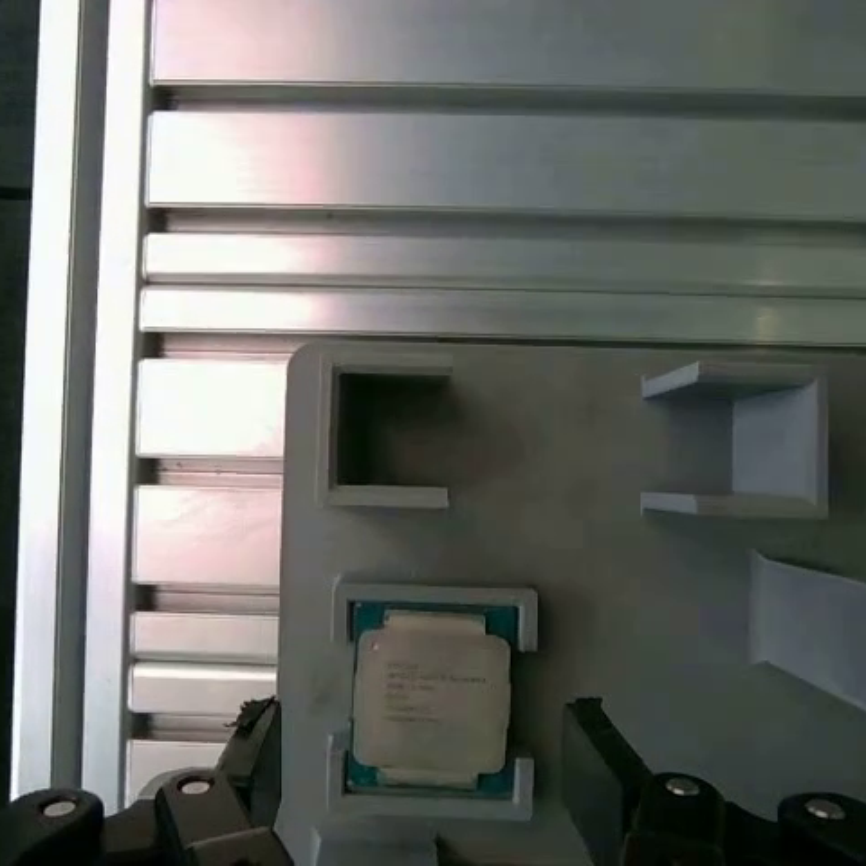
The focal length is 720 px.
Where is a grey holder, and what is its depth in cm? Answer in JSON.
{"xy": [764, 410], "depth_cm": 19.7}
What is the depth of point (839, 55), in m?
0.223
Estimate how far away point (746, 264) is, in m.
0.222
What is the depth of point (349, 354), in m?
0.182
